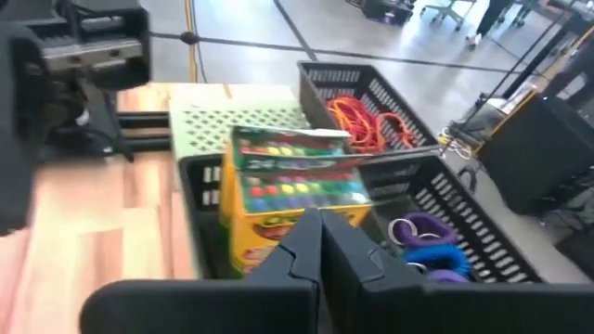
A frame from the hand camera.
### ok so the spot at (449, 154) and the spot at (529, 73), which one is further away from the camera in this shot
Use a full sentence.
Of the two, the spot at (449, 154) and the spot at (529, 73), the farther is the spot at (529, 73).

### The spot at (551, 166) and the spot at (252, 71): which of them is farther from the lens? Use a full sentence.
In terms of distance to the camera, between the spot at (551, 166) and the spot at (252, 71) the larger belongs to the spot at (252, 71).

### does the spot at (440, 134) sit closer to the lens than the spot at (161, 72) does
Answer yes or no.
no

### What's the depth to the spot at (264, 74)? A rough figure will do. Use a full sentence.
As far as I can tell, the spot at (264, 74) is 2.4 m from the camera.

### Estimate the distance that separates the spot at (449, 154) and the spot at (252, 71). A rough figure will do. Use a full sentence.
The real-world distance between the spot at (449, 154) and the spot at (252, 71) is approximately 1.6 m.

### What is the true 3D distance from the spot at (440, 134) to the spot at (264, 74)? A rough figure will do. Use a full sentence.
The Euclidean distance from the spot at (440, 134) to the spot at (264, 74) measures 1.5 m.

### Compute the norm of the vector from the spot at (529, 73) to the spot at (161, 72). A rough figure will do. Use a full sentence.
Measured in 3D, the distance from the spot at (529, 73) to the spot at (161, 72) is 3.1 m.

